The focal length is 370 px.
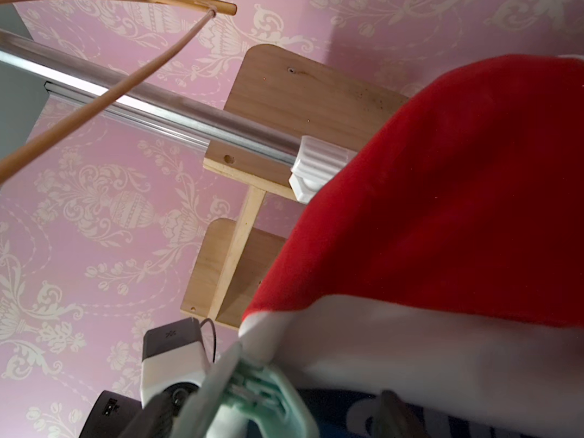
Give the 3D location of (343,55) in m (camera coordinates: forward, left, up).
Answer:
(0.555, -0.076, 0.233)

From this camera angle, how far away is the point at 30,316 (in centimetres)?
70.8

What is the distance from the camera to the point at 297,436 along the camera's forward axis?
10.3cm

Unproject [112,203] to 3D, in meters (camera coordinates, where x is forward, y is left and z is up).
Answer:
(0.799, 0.408, 0.034)

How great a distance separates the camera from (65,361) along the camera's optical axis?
707 mm

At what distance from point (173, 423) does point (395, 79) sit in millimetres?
573

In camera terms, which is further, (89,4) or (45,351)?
(45,351)

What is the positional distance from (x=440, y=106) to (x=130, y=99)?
183 mm

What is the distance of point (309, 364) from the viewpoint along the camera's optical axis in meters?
0.127

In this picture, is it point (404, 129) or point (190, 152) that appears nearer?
point (404, 129)

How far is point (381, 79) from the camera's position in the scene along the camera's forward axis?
58.2cm

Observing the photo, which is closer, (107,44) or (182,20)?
(182,20)

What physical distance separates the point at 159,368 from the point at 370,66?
51.4 centimetres

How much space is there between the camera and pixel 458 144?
140 millimetres

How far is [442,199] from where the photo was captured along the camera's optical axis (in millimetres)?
138

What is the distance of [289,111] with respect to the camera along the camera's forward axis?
1.295 feet

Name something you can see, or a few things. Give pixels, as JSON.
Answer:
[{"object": "mint clothespin", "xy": [253, 394]}]

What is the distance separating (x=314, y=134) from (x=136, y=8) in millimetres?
398
